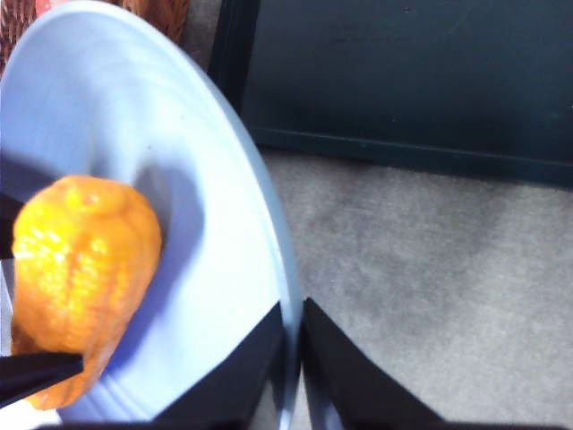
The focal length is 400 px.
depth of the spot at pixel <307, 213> 9.5 inches
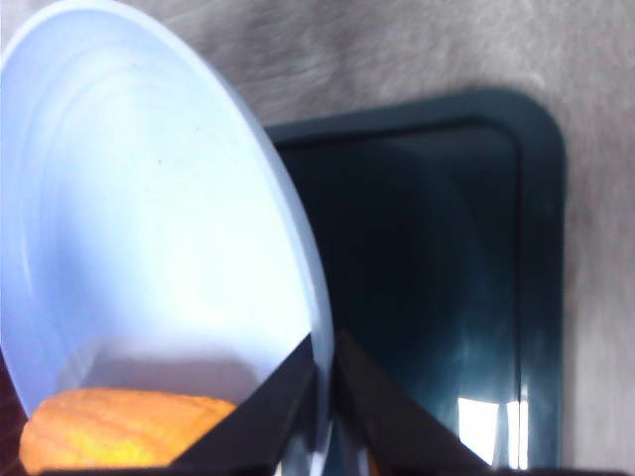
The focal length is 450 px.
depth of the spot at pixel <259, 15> 8.4 inches
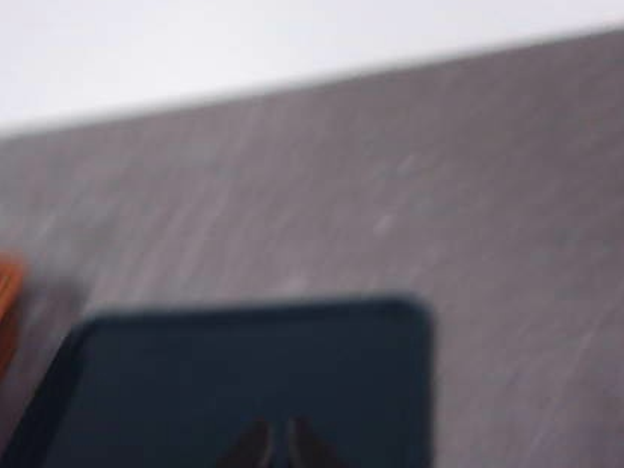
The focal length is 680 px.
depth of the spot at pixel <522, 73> 25.9 inches
